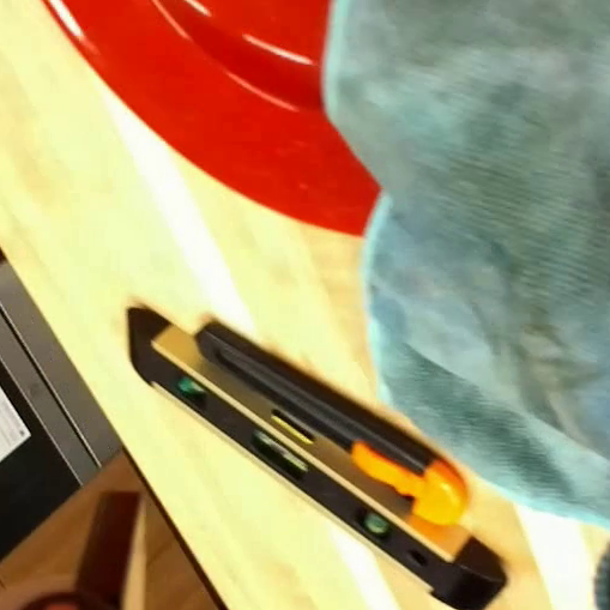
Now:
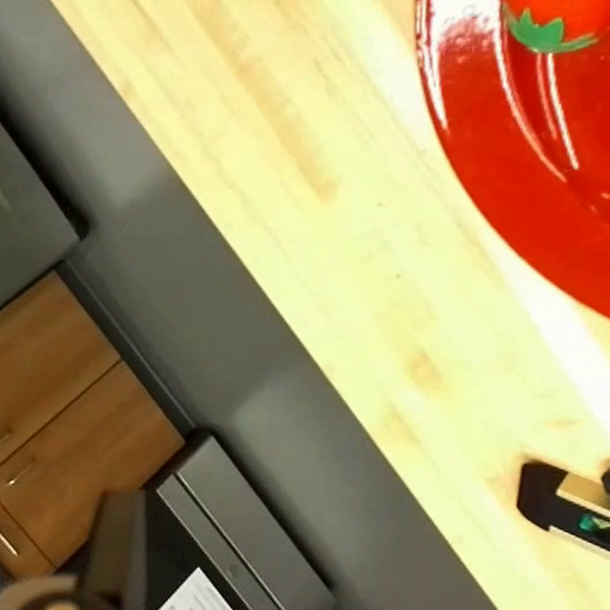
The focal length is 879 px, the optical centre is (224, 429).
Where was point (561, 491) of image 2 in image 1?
[157, 345]
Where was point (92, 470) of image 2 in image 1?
out of view
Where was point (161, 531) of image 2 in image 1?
out of view
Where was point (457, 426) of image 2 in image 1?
[74, 252]
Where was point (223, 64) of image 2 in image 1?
out of view
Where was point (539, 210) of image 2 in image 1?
out of view
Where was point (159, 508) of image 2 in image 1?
out of view
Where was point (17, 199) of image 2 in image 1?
out of view
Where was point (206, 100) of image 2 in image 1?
out of view
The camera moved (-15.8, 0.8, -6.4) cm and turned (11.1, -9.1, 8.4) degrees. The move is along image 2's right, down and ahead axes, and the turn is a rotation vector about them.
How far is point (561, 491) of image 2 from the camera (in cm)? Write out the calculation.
Match in image 1: (157, 345)
Lens distortion: small
With the camera's turn undone = (157, 345) rotated by (-11.1, 9.1, -8.4) degrees = (298, 516)
Disparity in x = 298 - 561 = -263 px
Pixels from centre = 298 - 224 = 74 px
Depth = (focal length · move right - pixels from centre · move ahead) / disparity = (879 · (-15.8) - 74 · (-6.4)) / (-263) = (-13888.2 - (-473.6)) / (-263) = -13414.6 / (-263) = 51.0 cm
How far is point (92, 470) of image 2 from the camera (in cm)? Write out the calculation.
Match in image 1: out of view, so can't triangulate
Depth by eye ≈ 271.3 cm
